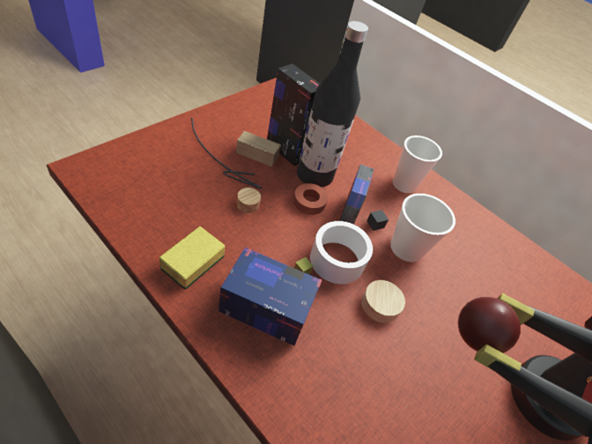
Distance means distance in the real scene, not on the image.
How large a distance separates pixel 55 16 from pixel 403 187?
1930mm

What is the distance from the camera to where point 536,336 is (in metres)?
0.703

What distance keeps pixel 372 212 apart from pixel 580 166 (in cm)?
47.8

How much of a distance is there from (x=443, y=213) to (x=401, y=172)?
144 millimetres

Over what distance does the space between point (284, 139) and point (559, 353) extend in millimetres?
594

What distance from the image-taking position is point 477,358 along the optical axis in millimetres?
316

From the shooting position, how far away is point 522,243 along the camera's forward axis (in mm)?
835

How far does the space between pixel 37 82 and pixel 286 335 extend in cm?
196.9

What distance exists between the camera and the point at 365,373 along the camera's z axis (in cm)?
61.0

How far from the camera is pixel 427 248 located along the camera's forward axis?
0.719 meters

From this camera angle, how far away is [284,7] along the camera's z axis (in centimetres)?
189.0

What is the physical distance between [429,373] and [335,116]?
42.2 cm

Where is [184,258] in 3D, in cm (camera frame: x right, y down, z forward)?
(-16.8, 5.5, 64.0)

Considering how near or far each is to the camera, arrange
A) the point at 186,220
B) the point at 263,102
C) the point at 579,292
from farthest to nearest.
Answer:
1. the point at 263,102
2. the point at 579,292
3. the point at 186,220

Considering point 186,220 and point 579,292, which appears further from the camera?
point 579,292

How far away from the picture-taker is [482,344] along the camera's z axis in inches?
12.34

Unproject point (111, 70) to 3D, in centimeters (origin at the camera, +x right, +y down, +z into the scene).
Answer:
(-92.0, -75.3, 210.1)

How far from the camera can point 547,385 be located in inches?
11.65

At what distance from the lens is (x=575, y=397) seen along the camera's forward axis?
0.292 metres

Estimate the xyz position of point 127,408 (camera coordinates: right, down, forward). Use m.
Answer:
(-0.458, 0.506, 1.146)

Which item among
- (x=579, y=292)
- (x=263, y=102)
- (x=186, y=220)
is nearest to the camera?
(x=186, y=220)

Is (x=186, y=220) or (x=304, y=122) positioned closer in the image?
(x=186, y=220)
